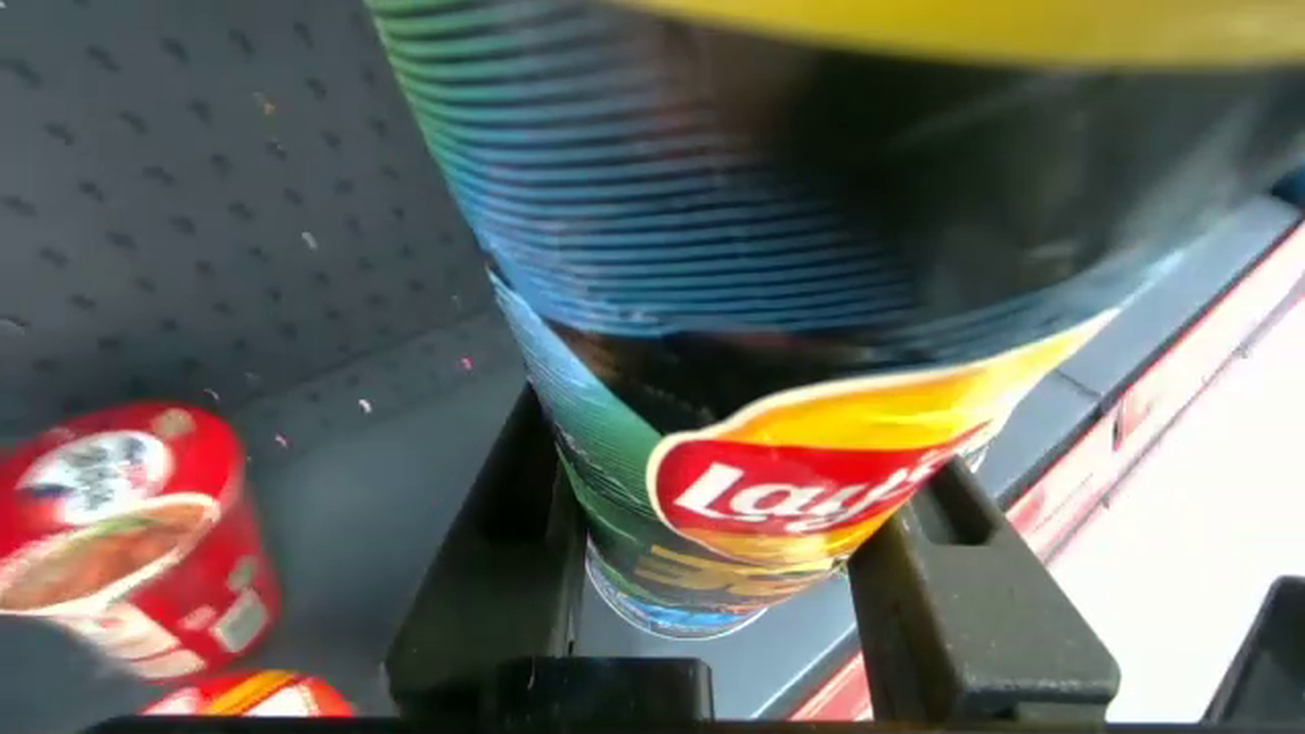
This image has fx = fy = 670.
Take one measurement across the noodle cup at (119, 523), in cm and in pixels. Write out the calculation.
Actual size ~ 12.0 cm
Edges: (92, 414), (158, 679)
Size in pixels = sqrt((158 - 92)**2 + (679 - 414)**2) = 273 px
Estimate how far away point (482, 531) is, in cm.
8.0
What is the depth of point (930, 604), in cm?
7.2
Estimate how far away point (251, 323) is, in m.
0.352
